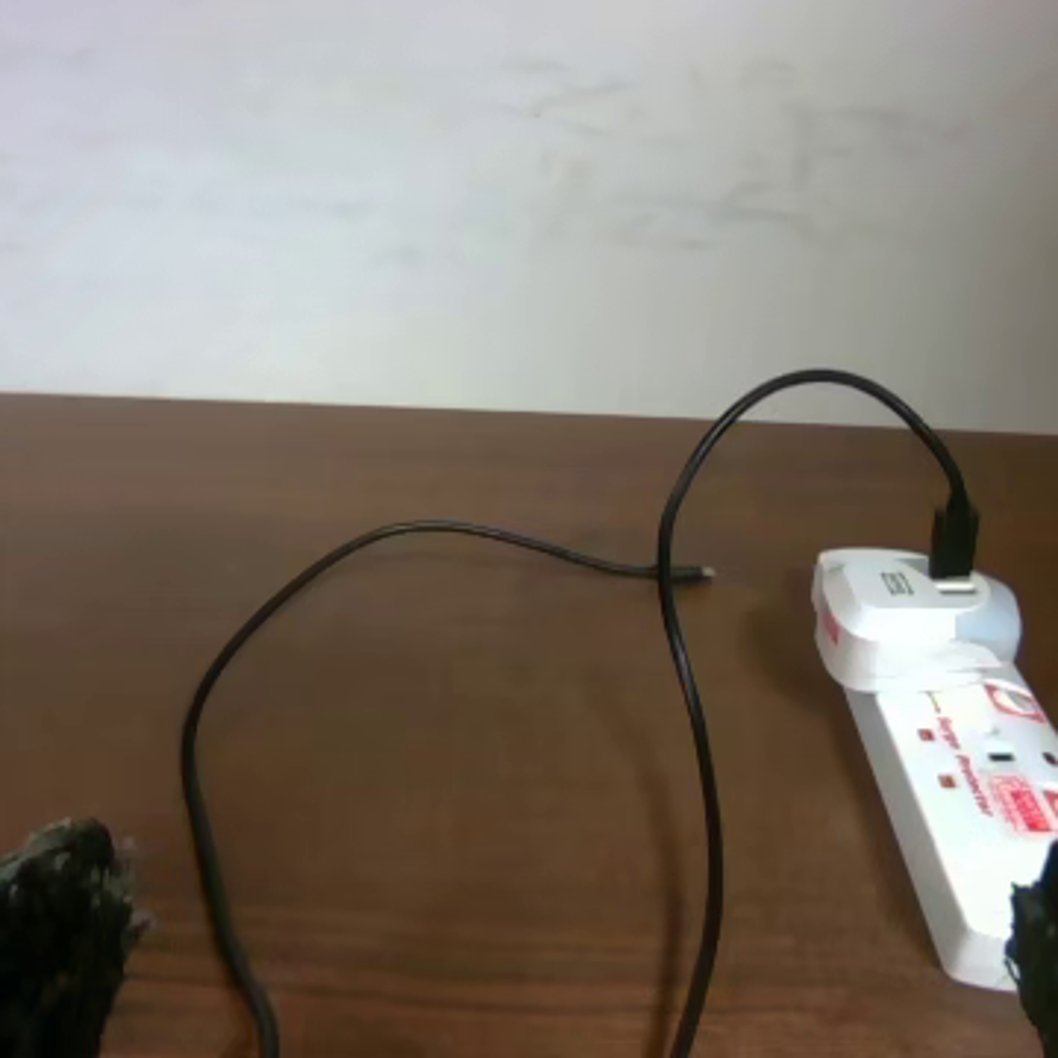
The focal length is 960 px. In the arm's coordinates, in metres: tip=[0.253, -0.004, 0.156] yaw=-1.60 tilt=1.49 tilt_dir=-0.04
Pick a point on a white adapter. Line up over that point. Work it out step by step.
White adapter: at (912, 612)
Going straight down, the gripper lands: below the image
Gap right in the image ≈ 0.123 m
Gap up in the image ≈ 0.221 m
Image right, in the arm's axes = (cos(yaw), sin(yaw)) = (cos(-1.60), sin(-1.60)) = (-0.029, -1.000)
Image up, in the arm's axes = (-sin(yaw), cos(yaw)) = (1.000, -0.029)
Move = gap right * image right + gap up * image up = 0.123 * (-0.029, -1.000) + 0.221 * (1.000, -0.029) = (0.217, -0.129) m
Goal = tip + move = (0.253, -0.004) + (0.217, -0.129) = (0.470, -0.133) m
Length of the move = sqrt(0.217^2 + (-0.129)^2) = 0.252 m
Already lined up (within 0.02 m)? 0.252 >= 0.02, so no
